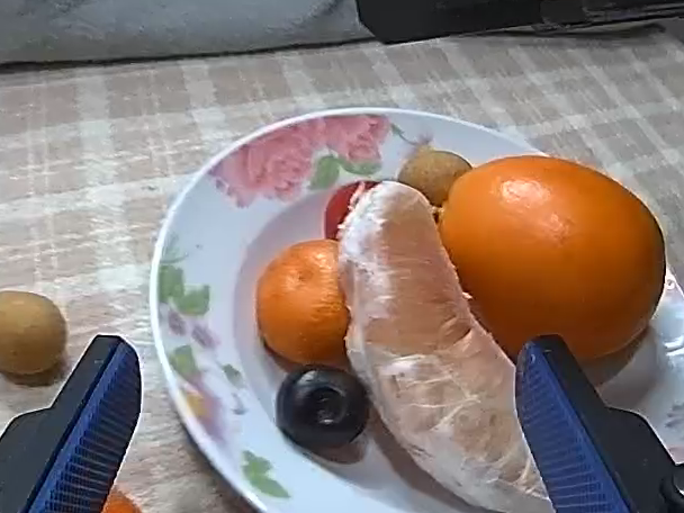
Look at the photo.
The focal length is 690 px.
Prompt: What is the depth value of the dark fruit at (320, 405)?
A: 11 cm B: 4 cm C: 17 cm D: 7 cm
Response: C: 17 cm

